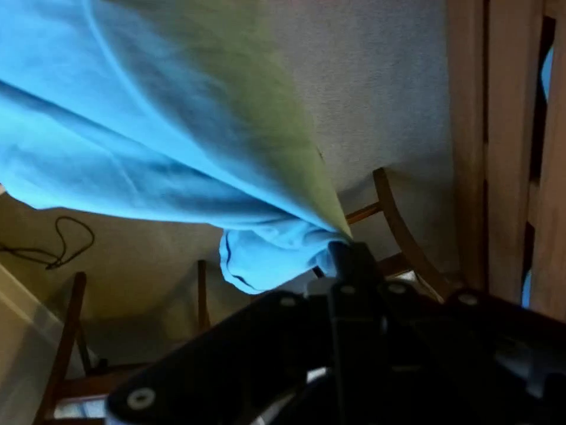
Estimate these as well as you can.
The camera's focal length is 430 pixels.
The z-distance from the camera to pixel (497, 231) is 1.21 m.
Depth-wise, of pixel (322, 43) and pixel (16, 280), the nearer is pixel (322, 43).
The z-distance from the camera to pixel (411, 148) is 1.30 m.
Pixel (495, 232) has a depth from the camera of 1.22 m.
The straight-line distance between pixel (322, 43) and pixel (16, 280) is 1.17 m.
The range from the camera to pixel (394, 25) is 1.08 m.
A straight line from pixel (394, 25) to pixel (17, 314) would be 1.38 m long.
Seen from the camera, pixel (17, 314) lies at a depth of 1.33 m.
